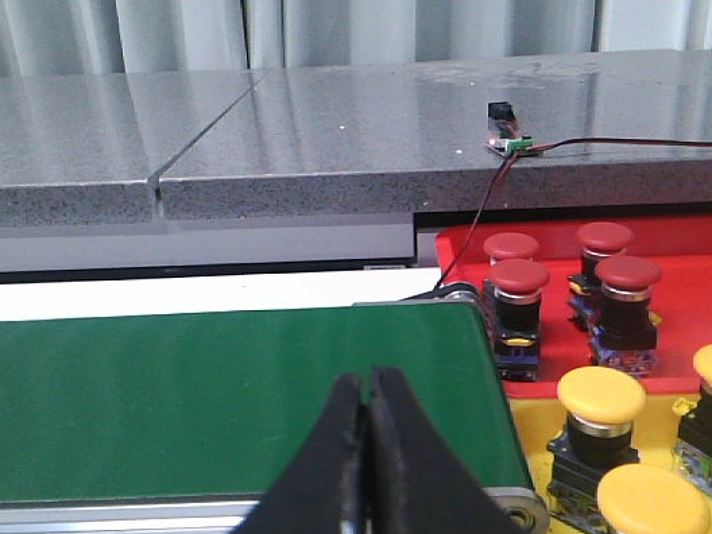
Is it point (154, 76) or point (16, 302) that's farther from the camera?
point (154, 76)

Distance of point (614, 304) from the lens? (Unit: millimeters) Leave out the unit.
413

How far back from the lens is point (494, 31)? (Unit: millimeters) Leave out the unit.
1127

